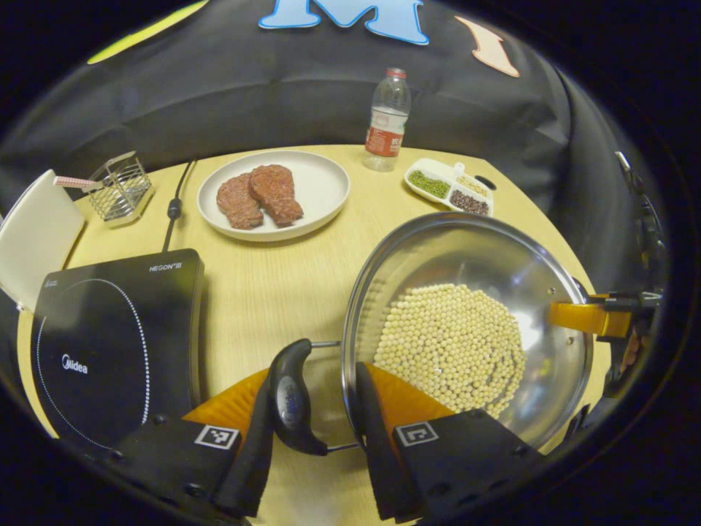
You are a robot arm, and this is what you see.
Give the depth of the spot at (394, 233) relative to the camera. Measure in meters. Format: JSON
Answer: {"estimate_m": 0.172}
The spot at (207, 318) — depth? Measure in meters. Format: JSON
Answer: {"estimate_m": 0.187}
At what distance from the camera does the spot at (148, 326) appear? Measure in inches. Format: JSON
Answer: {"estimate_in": 4.7}
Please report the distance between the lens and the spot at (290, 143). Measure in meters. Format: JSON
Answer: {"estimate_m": 0.412}
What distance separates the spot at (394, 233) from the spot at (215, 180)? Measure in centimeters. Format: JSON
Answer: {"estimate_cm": 28.7}
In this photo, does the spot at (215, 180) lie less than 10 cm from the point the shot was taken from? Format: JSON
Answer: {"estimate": false}
